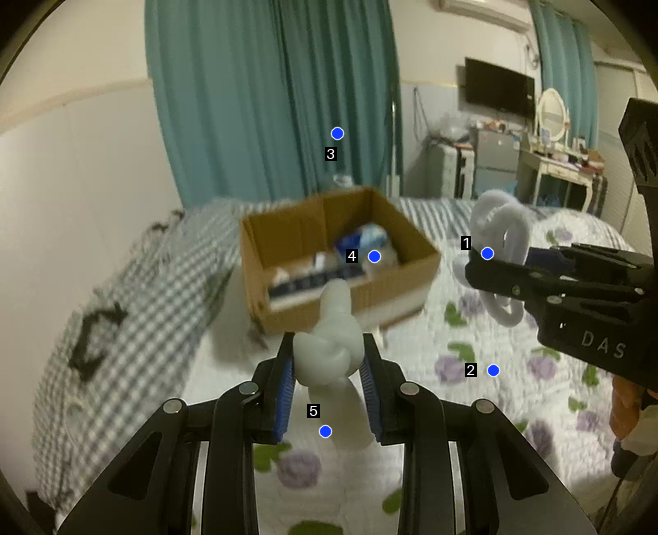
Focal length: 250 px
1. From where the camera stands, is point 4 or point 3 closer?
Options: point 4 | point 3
point 4
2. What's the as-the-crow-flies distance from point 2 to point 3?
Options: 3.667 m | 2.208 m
2.208 m
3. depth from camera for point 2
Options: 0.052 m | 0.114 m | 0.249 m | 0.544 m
0.249 m
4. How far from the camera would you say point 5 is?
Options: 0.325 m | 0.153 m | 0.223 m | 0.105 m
0.223 m
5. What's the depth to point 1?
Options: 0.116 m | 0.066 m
0.116 m
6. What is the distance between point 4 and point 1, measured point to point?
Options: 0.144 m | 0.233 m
0.233 m
